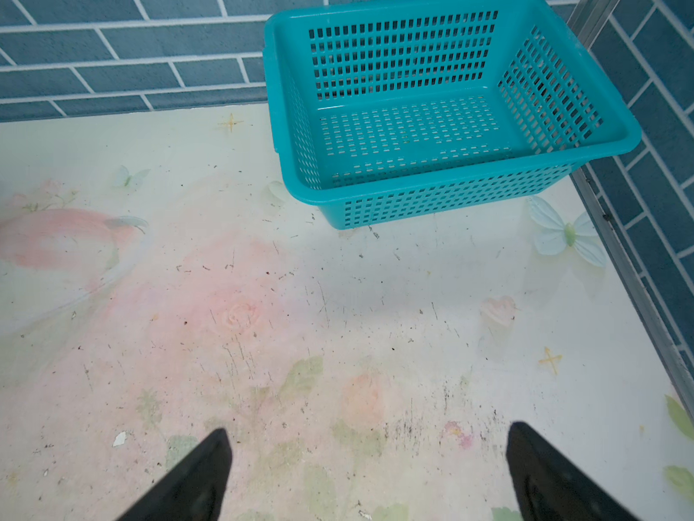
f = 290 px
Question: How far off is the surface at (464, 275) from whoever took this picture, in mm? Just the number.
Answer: 330

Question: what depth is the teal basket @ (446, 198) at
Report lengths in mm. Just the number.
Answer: 323

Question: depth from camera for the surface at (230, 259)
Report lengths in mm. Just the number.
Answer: 345

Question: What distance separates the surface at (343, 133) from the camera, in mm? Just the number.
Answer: 421

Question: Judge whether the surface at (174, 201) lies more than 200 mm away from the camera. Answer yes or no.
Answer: Yes.

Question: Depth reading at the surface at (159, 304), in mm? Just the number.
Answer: 326

